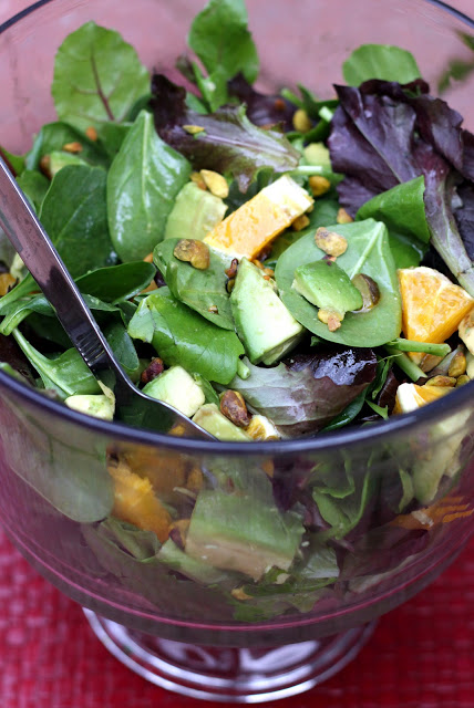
The diced avocado near (243, 533) is how far from the camera?
35.6 centimetres
Checking: how far is the glass pedestal base near (230, 663) from the orange segment near (260, 219)?
17.9 centimetres
Tell me the width of the orange segment near (260, 219) in the real world.
1.5 centimetres
From this vantage point, how far off is the orange slice piece near (138, 502)?
35.6 centimetres
Give me a length estimate for the orange segment near (260, 219).
3.6 centimetres
